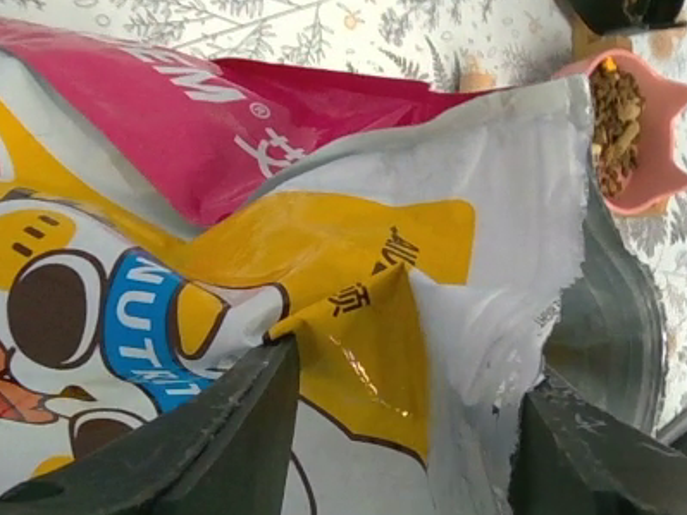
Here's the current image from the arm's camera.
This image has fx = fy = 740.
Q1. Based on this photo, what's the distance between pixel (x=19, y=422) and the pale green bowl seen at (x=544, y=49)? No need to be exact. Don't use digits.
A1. No pale green bowl in this image.

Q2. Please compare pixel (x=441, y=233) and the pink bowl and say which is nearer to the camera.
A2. Pixel (x=441, y=233).

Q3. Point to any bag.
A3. (x=14, y=271)

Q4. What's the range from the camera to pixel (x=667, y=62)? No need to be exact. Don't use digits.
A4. Sixty-eight centimetres.

